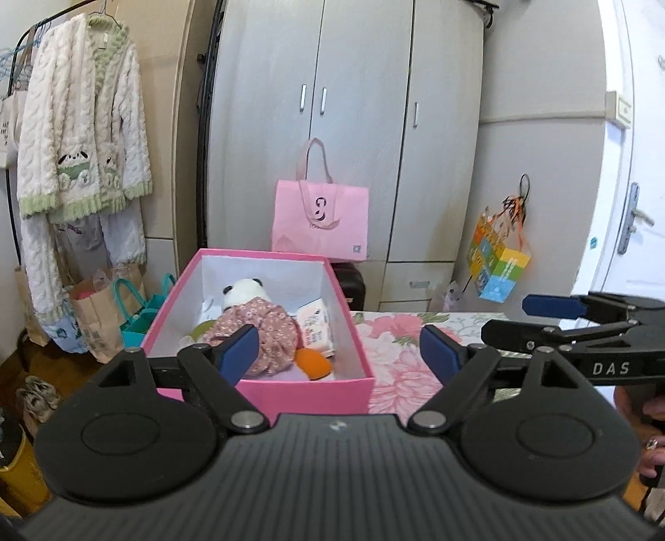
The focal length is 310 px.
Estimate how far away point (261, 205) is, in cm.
107.5
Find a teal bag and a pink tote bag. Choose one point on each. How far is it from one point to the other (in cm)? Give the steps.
Teal bag: pixel (135, 327), depth ≈ 88.3 cm
Pink tote bag: pixel (319, 218), depth ≈ 102.0 cm
Difference across the image ≈ 73.3 cm
Depth difference = 102.0 - 88.3 = 13.7 cm
Distance = √(difference across the image² + depth difference²) = √(73.3² + 13.7²) = 74.6 cm
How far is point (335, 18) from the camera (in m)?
0.877
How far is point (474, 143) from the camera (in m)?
1.156
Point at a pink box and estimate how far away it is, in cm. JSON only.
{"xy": [294, 280], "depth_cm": 49.8}
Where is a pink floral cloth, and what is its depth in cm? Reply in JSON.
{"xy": [389, 337], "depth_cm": 49.4}
